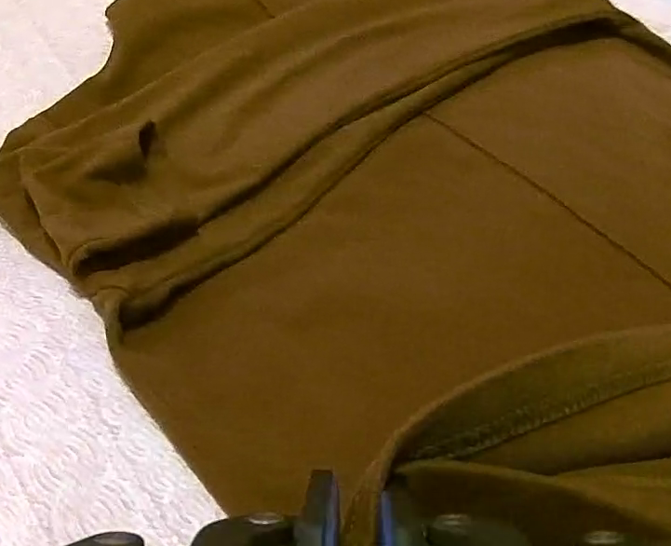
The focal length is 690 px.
Query: Give me the direct distance from the large brown garment located at <427, 214> to the spot at pixel <276, 342>. Round it.
Result: ~10 cm
Query: What's the range from the camera to the spot at pixel <2, 414>? Round it.
Result: ~27 cm
